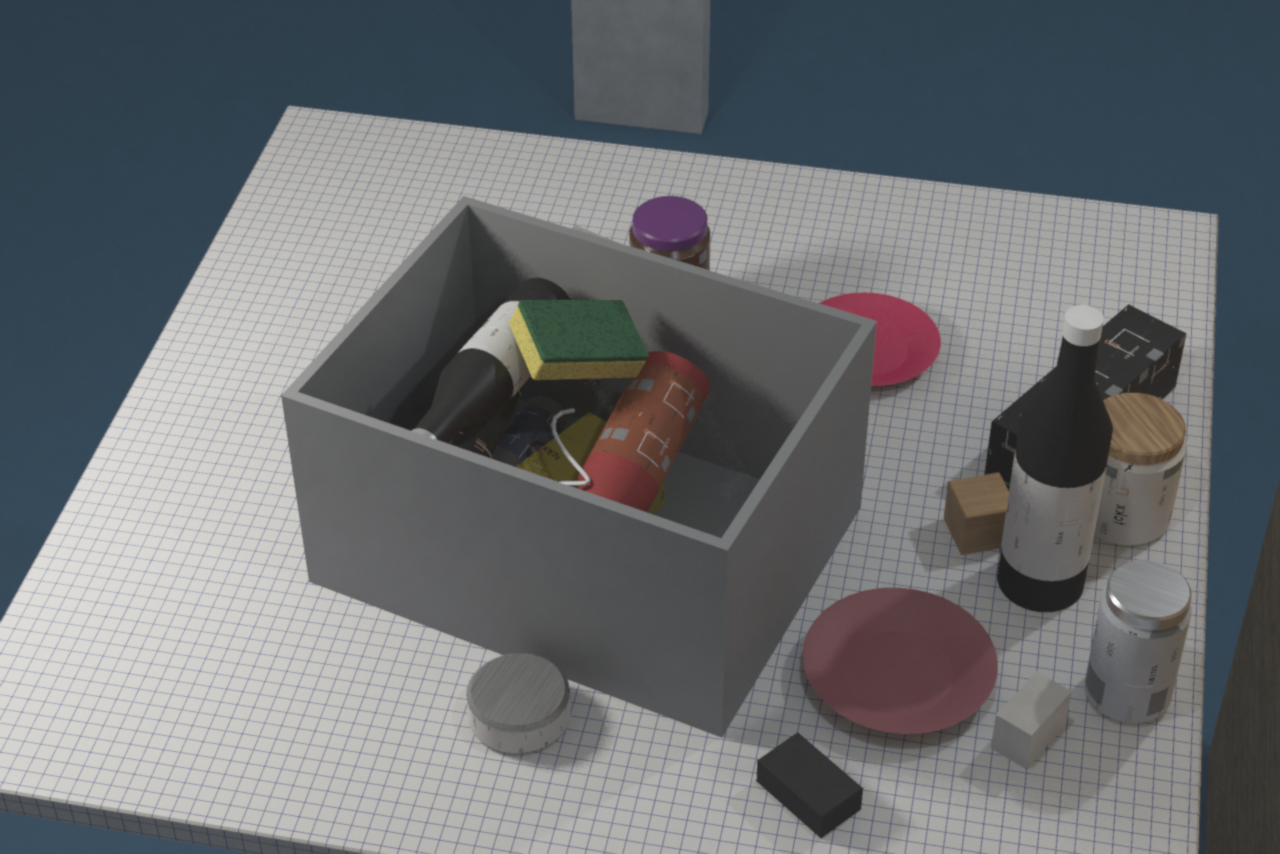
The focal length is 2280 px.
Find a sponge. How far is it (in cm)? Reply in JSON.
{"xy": [578, 339], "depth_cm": 194.2}
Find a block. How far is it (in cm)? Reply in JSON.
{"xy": [1030, 719], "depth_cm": 182.7}
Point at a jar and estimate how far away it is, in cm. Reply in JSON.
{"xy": [1138, 641], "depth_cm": 180.6}
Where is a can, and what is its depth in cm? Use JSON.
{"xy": [518, 703], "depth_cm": 185.2}
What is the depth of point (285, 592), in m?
1.992
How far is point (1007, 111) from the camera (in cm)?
403.0
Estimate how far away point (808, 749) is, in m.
1.823
